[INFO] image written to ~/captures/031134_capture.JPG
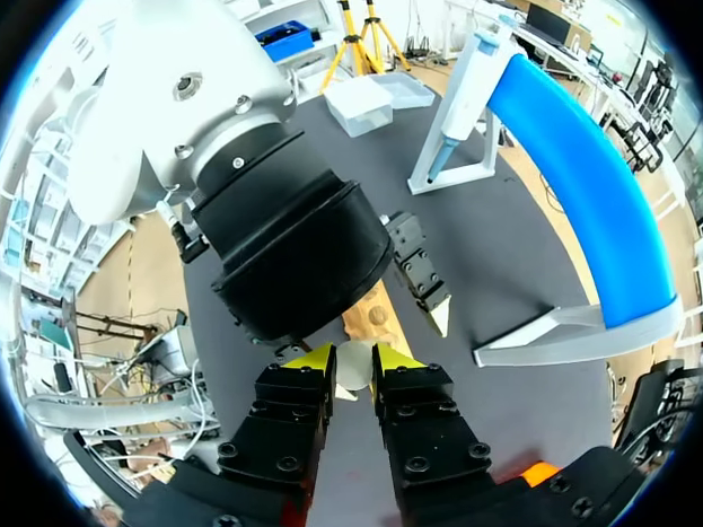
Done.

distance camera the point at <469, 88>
Around 14.5 centimetres.

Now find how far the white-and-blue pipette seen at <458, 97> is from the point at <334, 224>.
The distance is about 19.5 centimetres.

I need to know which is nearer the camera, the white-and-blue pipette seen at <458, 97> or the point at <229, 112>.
The point at <229, 112> is in front.

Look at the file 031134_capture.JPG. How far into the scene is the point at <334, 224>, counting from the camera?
Maybe 6.6 centimetres.

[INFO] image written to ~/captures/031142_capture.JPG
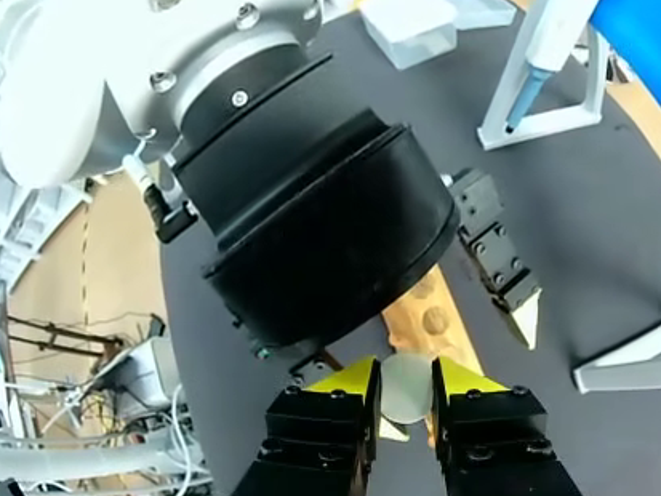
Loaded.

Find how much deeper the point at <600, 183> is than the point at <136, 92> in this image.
The point at <600, 183> sits 18.6 centimetres further back.

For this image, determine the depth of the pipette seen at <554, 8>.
13.4 centimetres, roughly.

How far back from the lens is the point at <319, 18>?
About 12.0 centimetres.

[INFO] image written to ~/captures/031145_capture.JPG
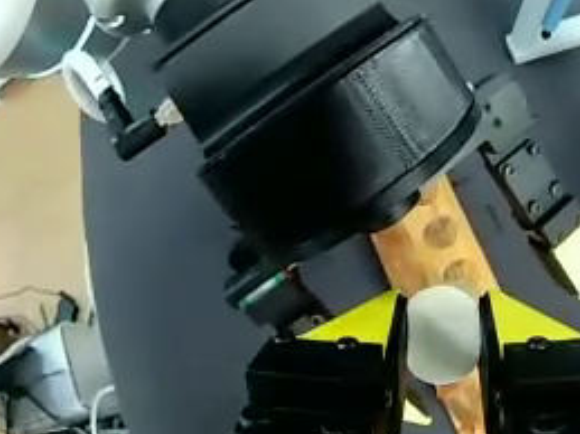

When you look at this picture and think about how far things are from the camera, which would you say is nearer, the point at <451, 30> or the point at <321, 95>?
The closer one is the point at <321, 95>.

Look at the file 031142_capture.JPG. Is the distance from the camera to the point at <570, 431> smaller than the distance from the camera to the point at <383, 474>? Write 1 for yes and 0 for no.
1

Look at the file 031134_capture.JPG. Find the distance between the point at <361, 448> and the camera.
Estimated at 27.1 centimetres.

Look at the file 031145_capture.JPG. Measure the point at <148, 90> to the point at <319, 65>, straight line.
Close to 45.0 centimetres.

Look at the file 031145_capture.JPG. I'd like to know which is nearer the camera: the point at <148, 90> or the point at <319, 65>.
Closer: the point at <319, 65>

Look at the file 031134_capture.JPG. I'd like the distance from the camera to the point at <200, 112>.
Looks like 7.1 centimetres.

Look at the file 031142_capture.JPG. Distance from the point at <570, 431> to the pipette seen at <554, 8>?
Straight line: 35.7 centimetres.

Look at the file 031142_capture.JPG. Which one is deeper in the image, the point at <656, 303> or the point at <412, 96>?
The point at <412, 96> is further.

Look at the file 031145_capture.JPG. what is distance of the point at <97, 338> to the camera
Looks like 117.6 centimetres.

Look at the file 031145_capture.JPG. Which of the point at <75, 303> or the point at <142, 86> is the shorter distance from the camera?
It looks like the point at <142, 86> is nearer.

